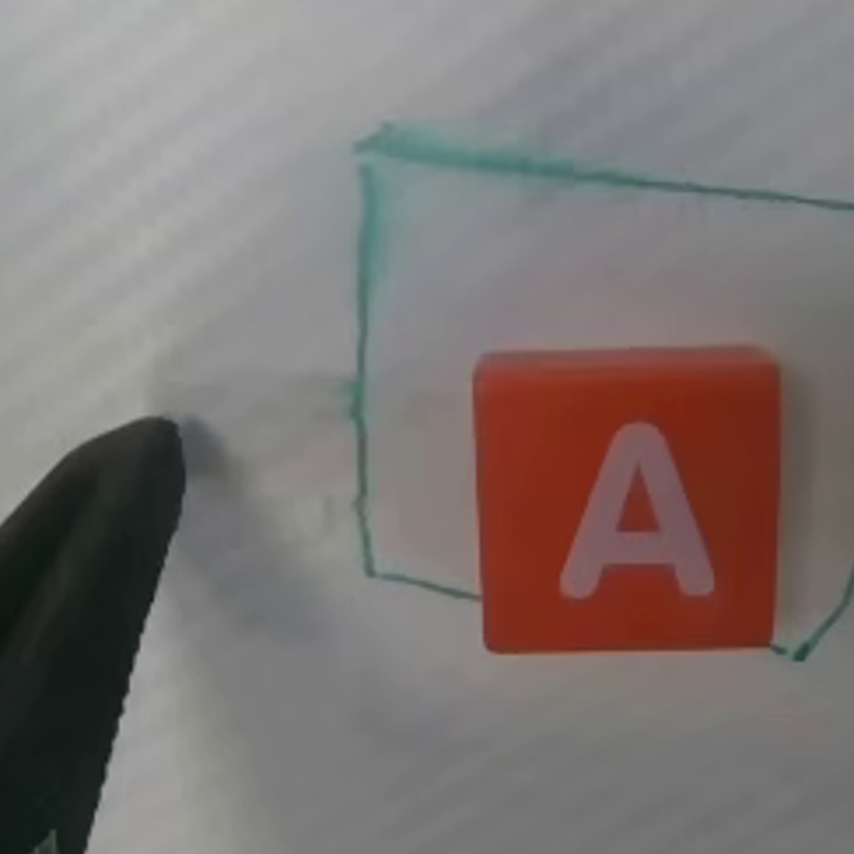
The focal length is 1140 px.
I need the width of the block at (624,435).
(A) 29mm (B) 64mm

A

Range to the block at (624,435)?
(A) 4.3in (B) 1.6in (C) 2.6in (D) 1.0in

A

